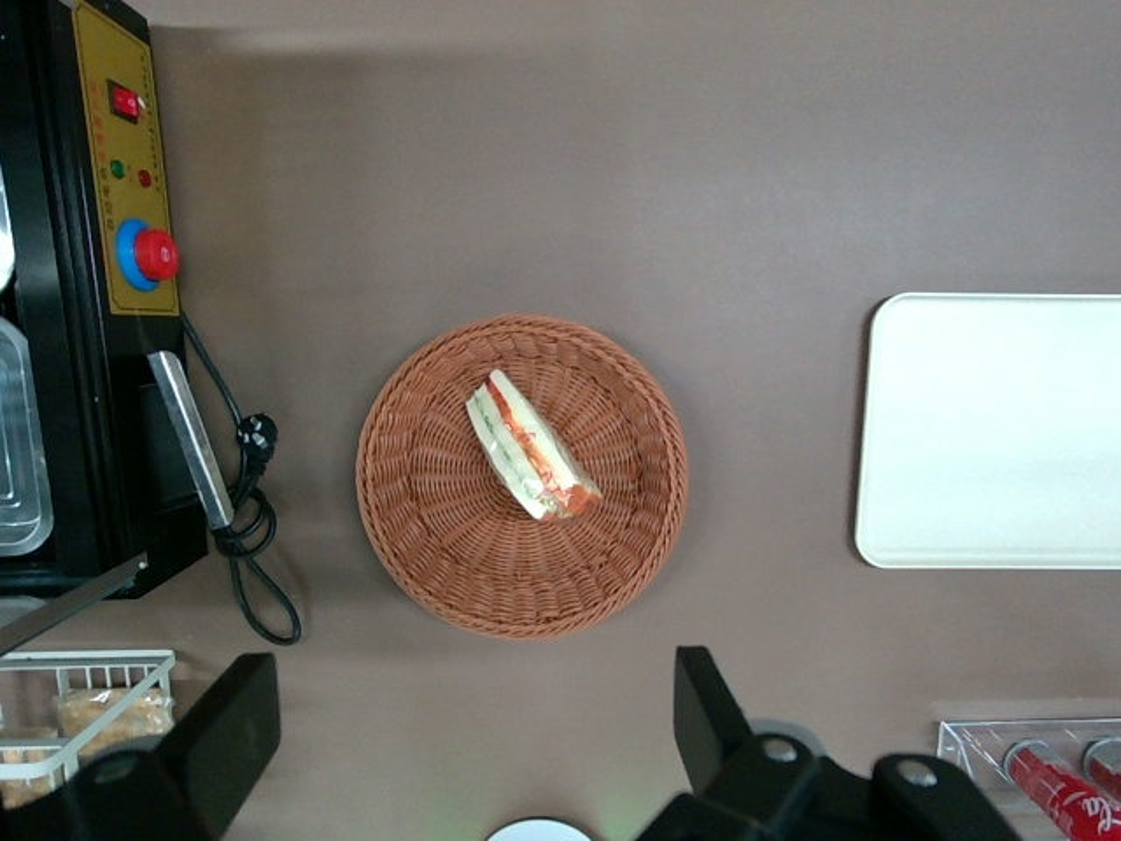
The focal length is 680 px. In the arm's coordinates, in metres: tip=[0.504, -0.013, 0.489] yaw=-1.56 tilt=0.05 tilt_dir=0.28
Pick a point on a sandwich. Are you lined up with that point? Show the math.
Sandwich: at (531, 449)
Where the gripper would land: (554, 434)
Offset right in the picture ≈ -0.018 m
Offset up in the picture ≈ -0.010 m
Picture right, in the arm's axes = (cos(yaw), sin(yaw)) = (cos(-1.56), sin(-1.56)) = (0.011, -1.000)
Picture up, in the arm's axes = (-sin(yaw), cos(yaw)) = (1.000, 0.011)
Move = offset right * picture right + offset up * picture up = -0.018 * (0.011, -1.000) + (-0.010) * (1.000, 0.011) = (-0.010, 0.018) m
Target = tip + move = (0.504, -0.013) + (-0.010, 0.018) = (0.494, 0.005) m
Distance to move = sqrt((-0.010)^2 + 0.018^2) = 0.021 m
Lined up (within 0.02 m)? 0.021 >= 0.02, so no
